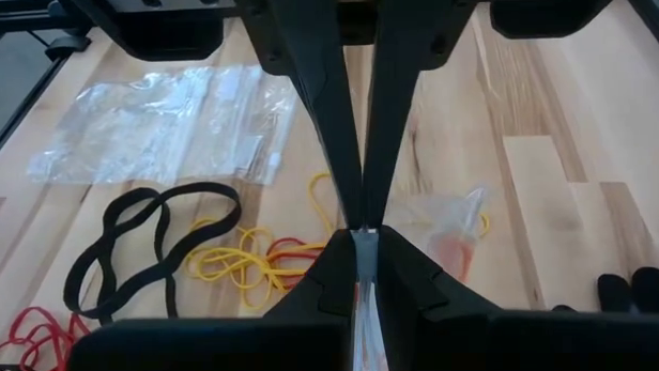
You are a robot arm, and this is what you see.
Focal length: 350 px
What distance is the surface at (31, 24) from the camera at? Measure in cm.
52.2
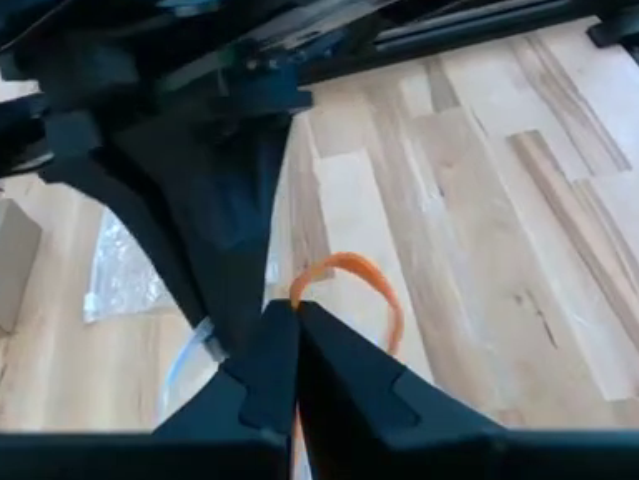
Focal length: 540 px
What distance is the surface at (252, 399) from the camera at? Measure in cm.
6.5
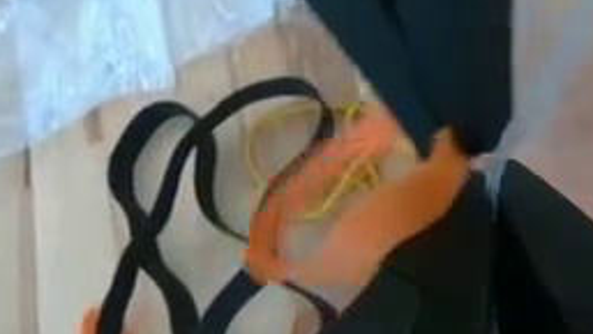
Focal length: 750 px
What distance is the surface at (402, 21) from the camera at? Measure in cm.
9.3
